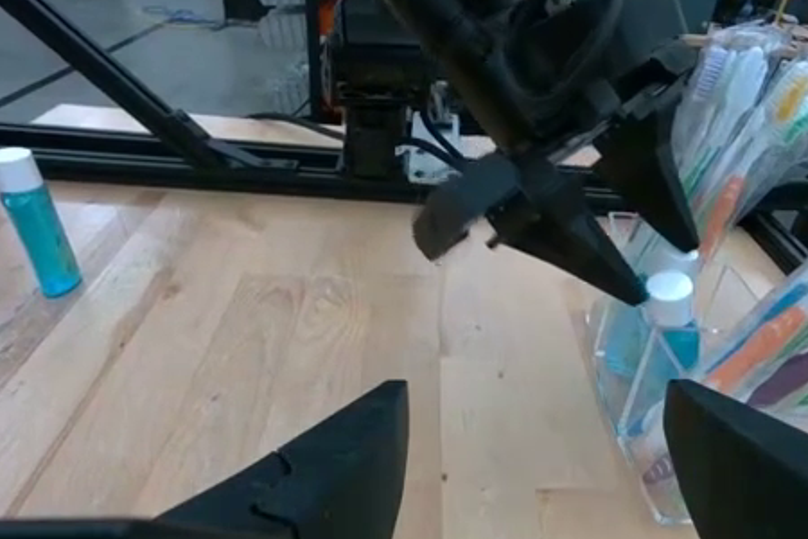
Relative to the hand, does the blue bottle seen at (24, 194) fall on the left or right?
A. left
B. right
A. left
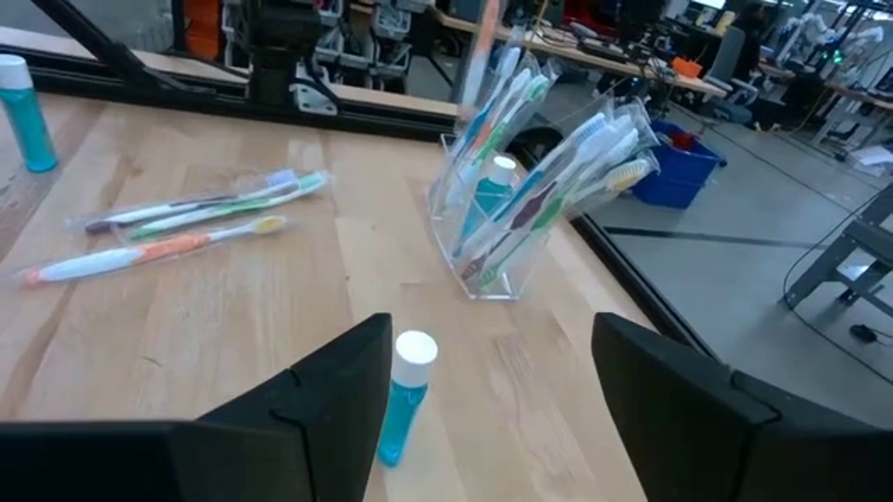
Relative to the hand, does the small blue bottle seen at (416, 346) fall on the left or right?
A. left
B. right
A. left
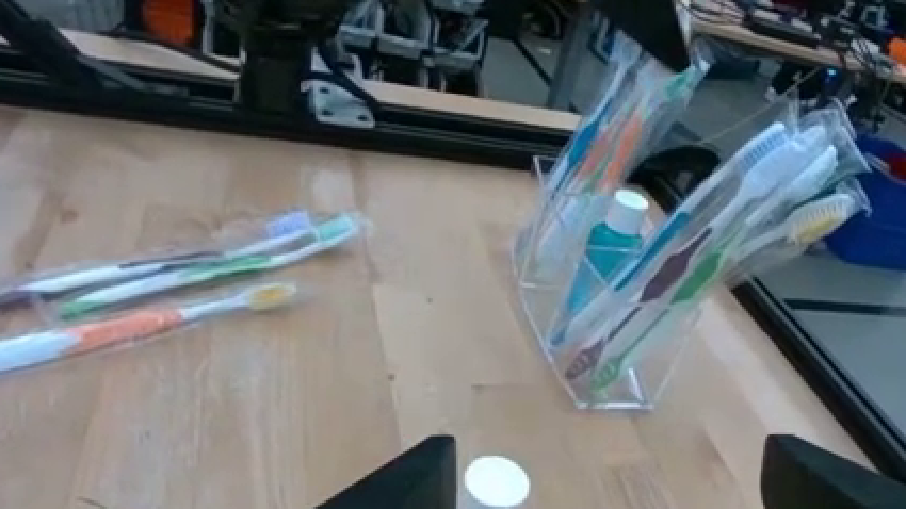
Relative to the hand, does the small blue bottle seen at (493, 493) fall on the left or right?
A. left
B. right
A. left
